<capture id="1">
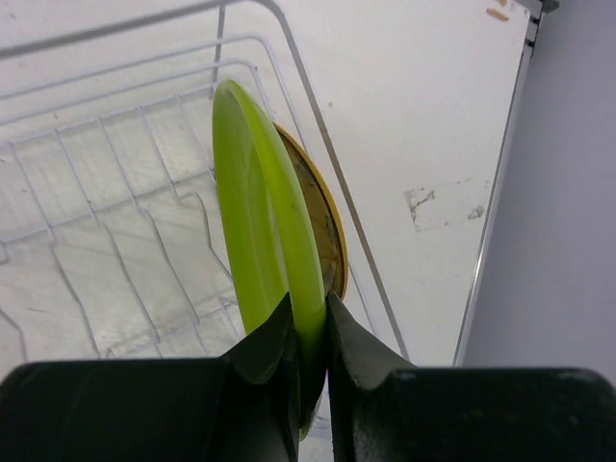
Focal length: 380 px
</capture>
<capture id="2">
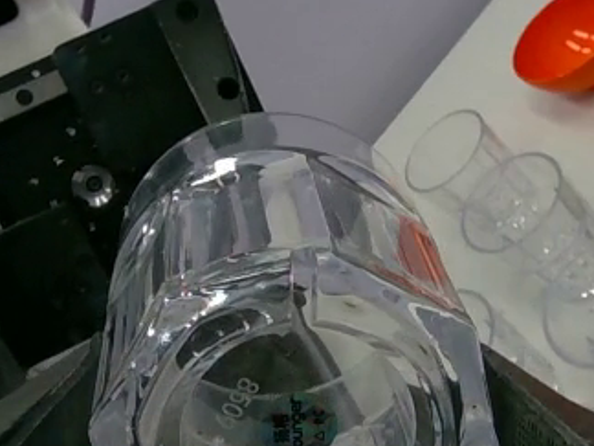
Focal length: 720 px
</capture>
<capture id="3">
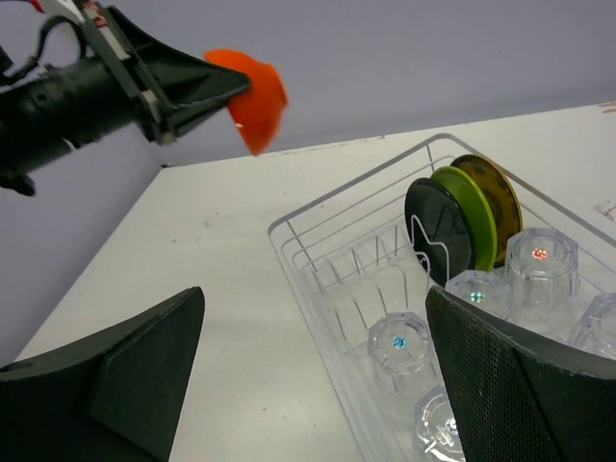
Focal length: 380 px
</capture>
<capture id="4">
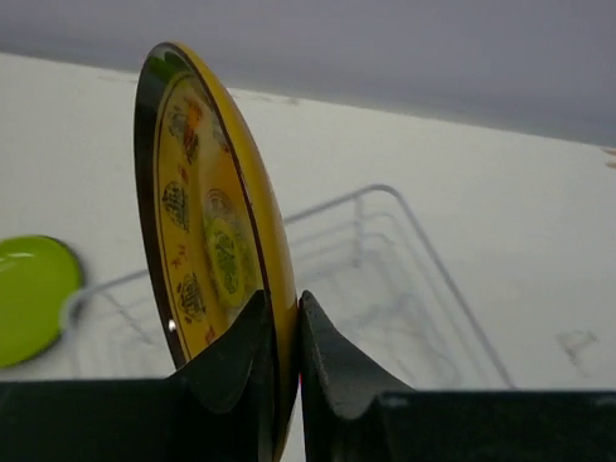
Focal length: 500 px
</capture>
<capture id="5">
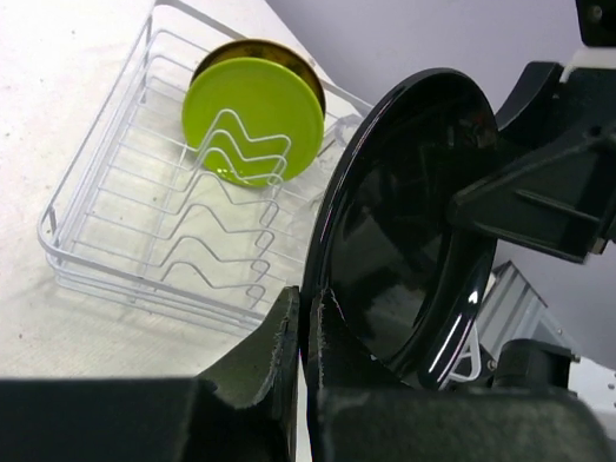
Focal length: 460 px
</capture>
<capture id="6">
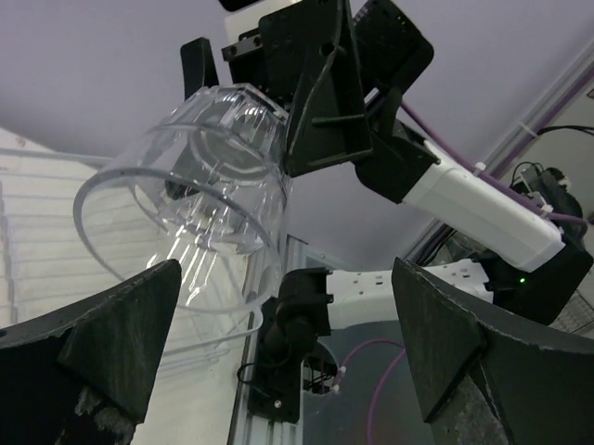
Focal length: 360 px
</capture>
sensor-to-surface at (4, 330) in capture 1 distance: 27.7 cm
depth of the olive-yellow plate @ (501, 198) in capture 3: 43.1 cm
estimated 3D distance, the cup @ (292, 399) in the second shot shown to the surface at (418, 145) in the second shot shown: 55.0 cm
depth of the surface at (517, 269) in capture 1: 42.5 cm
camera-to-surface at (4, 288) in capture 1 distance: 27.6 cm
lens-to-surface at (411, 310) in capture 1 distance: 39.6 cm
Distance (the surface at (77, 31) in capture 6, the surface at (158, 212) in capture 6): 58.5 cm
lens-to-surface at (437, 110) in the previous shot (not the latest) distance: 18.2 cm
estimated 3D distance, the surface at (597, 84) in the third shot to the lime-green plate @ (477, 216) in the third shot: 46.1 cm
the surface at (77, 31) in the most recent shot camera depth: 56.8 cm
